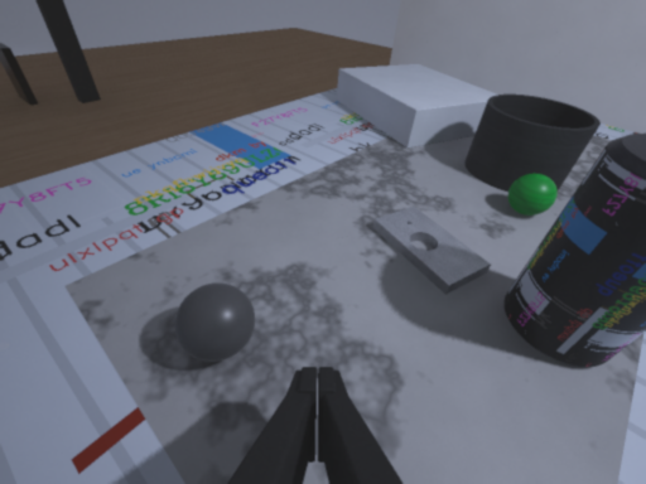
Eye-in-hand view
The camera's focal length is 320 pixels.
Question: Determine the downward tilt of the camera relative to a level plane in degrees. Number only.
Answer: 41

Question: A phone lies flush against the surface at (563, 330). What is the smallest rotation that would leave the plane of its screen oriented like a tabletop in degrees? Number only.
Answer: 90

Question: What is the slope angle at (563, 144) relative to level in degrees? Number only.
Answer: 90

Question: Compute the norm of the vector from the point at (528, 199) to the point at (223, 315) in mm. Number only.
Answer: 284

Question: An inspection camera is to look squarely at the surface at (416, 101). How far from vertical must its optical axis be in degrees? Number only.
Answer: 1

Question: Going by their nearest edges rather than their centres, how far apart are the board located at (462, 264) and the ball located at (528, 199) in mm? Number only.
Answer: 87

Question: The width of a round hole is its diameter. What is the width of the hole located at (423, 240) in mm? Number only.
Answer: 23

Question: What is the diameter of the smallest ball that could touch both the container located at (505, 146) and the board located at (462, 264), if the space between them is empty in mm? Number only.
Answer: 119

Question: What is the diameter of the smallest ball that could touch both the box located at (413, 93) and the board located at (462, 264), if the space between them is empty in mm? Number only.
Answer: 150

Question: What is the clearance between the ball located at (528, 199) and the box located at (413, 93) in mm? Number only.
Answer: 140

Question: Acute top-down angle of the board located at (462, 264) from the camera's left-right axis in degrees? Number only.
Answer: 59

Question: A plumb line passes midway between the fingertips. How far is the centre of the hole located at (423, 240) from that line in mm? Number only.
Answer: 165

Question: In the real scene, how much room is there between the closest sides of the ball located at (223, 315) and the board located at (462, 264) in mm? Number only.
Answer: 131

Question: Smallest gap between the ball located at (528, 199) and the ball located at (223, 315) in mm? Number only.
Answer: 264

